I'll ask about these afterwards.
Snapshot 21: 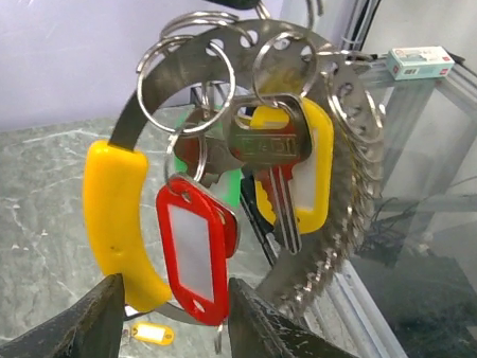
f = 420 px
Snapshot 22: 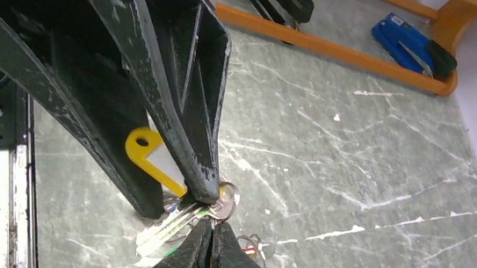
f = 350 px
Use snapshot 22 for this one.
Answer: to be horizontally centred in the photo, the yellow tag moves right.
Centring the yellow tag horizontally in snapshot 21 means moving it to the right.
